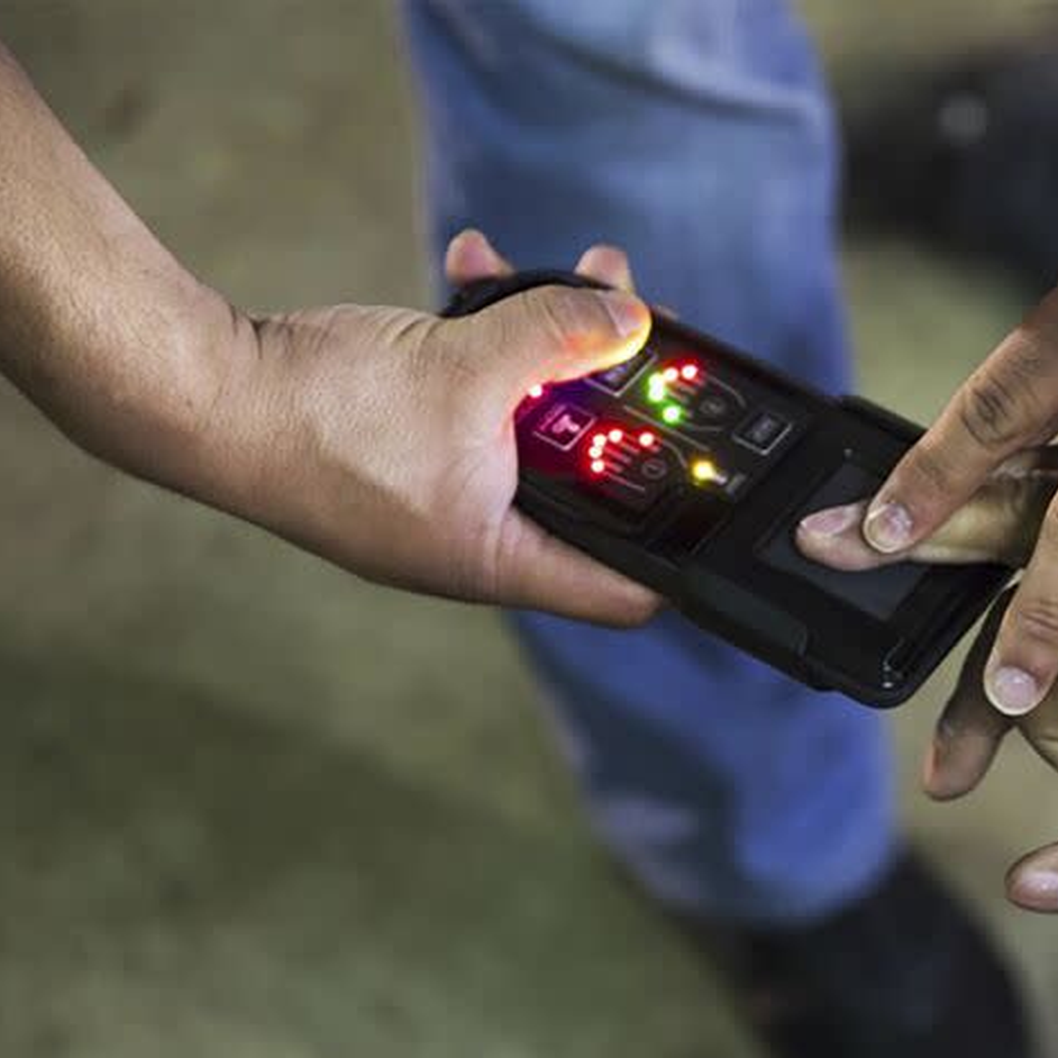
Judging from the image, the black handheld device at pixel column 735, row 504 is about 0.162 metres long.
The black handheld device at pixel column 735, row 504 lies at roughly 0.773 metres from the camera.
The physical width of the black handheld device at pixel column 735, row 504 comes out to 0.068 metres.
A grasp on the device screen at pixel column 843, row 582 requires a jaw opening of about 0.038 metres.
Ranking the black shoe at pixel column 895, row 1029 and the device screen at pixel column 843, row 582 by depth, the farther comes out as the black shoe.
